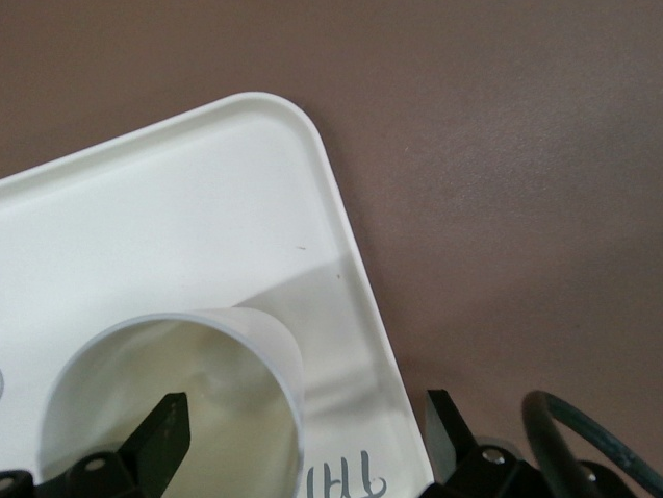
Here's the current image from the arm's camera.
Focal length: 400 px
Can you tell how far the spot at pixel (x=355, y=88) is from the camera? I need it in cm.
The spot at pixel (x=355, y=88) appears at a camera distance of 19.5 cm.
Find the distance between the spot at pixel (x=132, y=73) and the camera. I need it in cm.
The depth of the spot at pixel (x=132, y=73) is 20.0 cm.
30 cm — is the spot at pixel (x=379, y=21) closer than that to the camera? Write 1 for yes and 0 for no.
1
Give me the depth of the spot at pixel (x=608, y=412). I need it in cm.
From the viewpoint of this photo, the spot at pixel (x=608, y=412) is 18.8 cm away.
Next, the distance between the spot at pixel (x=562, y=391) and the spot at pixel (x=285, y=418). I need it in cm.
As the crow flies, the spot at pixel (x=562, y=391) to the spot at pixel (x=285, y=418) is 13.2 cm.
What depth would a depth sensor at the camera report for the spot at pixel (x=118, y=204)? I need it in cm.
The spot at pixel (x=118, y=204) appears at a camera distance of 19.7 cm.
